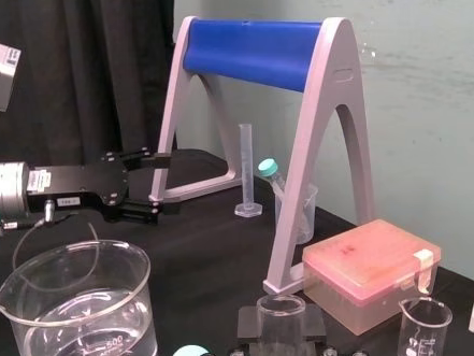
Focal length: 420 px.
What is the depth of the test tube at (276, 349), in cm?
15.3
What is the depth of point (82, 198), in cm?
42.1
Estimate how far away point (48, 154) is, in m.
1.184
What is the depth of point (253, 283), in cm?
46.5
